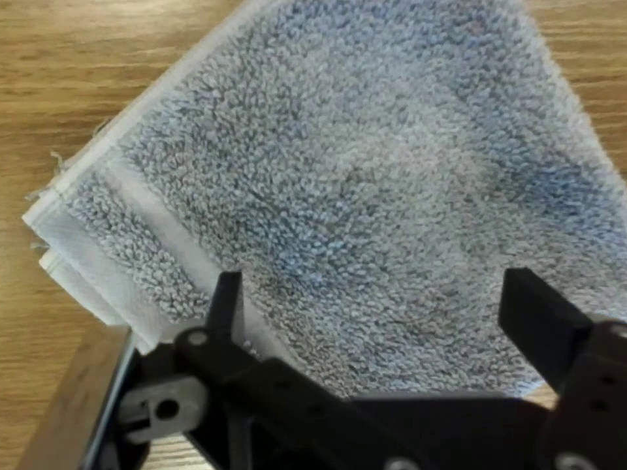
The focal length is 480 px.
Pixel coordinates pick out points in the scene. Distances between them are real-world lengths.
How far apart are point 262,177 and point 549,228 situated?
107mm

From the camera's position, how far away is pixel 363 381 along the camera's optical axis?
18.9 cm

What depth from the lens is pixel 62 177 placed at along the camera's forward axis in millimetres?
154

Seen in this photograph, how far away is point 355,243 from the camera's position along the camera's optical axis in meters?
0.176

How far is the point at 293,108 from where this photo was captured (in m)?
0.162

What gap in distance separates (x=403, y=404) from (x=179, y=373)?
50mm

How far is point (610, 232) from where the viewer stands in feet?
0.591

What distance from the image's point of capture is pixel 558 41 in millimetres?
166

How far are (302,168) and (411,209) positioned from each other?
0.043 metres

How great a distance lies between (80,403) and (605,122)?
0.612 feet

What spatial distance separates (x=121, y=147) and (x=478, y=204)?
0.417ft

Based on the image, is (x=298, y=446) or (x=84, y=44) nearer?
(x=298, y=446)

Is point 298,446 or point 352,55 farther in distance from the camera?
point 352,55

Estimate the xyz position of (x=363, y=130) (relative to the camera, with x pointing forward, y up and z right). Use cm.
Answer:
(16.7, 3.6, 1.7)

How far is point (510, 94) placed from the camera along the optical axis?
167 mm

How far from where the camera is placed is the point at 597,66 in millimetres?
169

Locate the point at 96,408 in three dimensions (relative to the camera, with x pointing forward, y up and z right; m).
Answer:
(0.087, -0.032, -0.040)

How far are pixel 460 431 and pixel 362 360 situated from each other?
10.3 cm

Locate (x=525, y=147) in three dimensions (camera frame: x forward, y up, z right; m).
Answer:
(0.171, 0.031, 0.074)

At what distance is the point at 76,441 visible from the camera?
0.259 ft

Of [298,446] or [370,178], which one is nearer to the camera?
[298,446]
